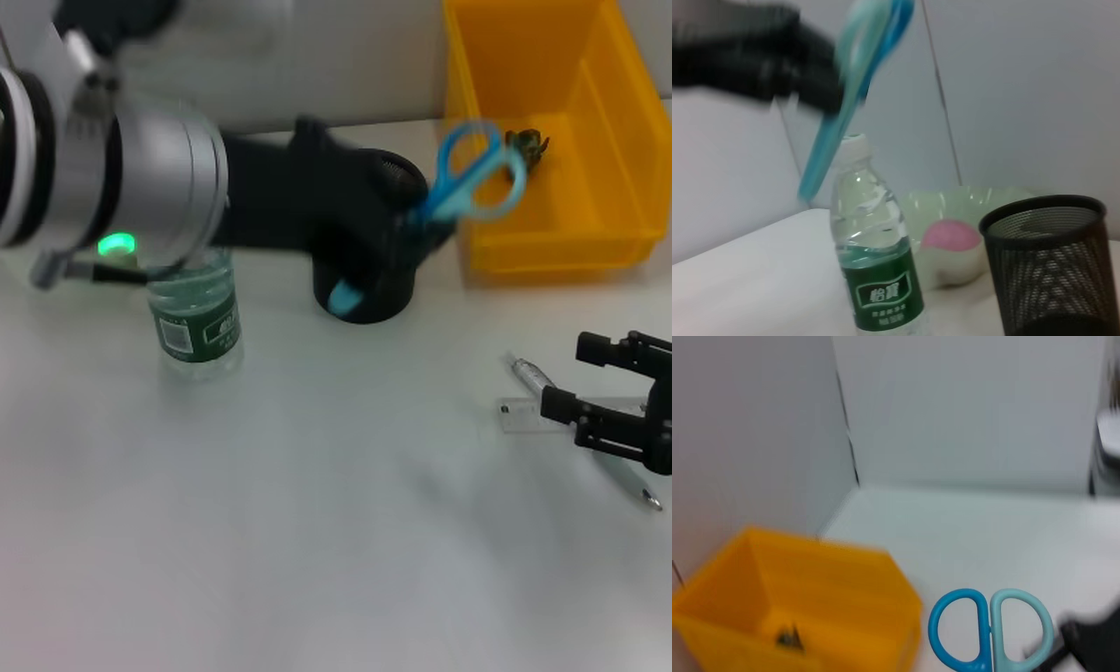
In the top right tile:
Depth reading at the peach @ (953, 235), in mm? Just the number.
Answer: 493
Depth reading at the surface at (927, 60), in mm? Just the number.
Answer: 656
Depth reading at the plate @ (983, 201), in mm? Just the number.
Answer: 629
